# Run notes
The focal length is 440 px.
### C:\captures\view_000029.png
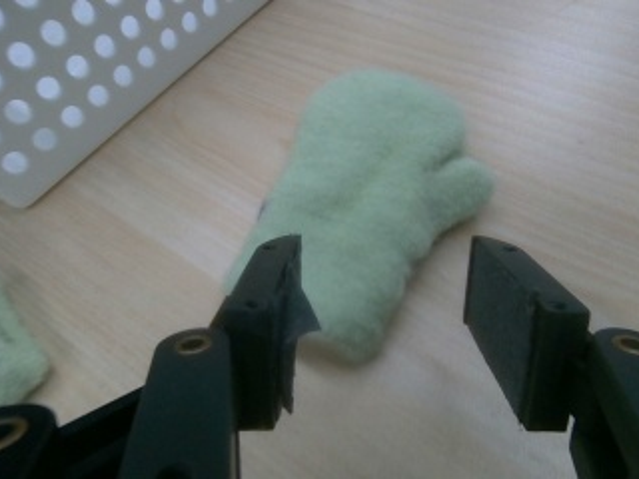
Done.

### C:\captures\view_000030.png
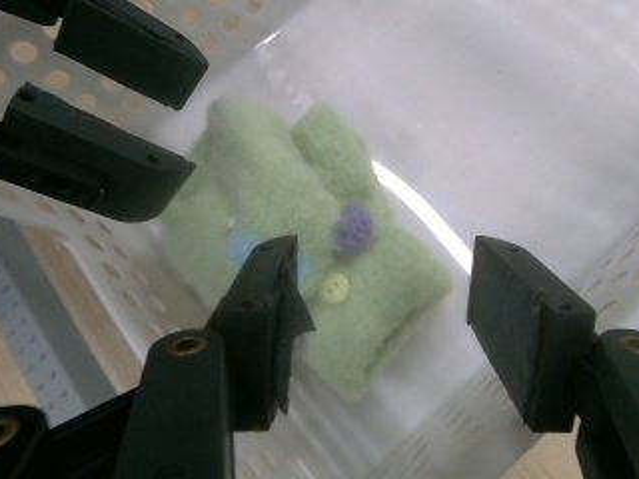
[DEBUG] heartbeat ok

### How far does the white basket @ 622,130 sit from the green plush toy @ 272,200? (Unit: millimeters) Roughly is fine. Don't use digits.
One hundred fifty-seven millimetres

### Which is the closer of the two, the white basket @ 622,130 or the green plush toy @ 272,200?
The green plush toy

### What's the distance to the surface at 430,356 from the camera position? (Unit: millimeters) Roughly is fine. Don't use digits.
One hundred seventy-two millimetres

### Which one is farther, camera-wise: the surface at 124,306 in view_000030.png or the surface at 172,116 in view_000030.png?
The surface at 172,116 in view_000030.png

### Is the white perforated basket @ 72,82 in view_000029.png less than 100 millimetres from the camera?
No

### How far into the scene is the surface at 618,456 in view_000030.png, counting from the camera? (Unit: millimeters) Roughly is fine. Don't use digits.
Sixty millimetres

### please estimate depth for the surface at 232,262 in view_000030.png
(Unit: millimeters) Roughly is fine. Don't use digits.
One hundred forty-four millimetres

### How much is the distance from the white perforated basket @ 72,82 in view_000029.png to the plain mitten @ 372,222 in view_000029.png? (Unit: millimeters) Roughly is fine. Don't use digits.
One hundred forty millimetres

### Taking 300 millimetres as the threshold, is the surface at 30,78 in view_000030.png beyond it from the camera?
No

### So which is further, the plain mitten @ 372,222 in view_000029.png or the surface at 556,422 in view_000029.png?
The plain mitten @ 372,222 in view_000029.png

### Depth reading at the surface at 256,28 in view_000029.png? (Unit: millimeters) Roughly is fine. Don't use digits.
Two hundred forty-nine millimetres

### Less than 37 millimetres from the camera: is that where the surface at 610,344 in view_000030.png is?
No

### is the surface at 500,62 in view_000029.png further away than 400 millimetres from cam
No

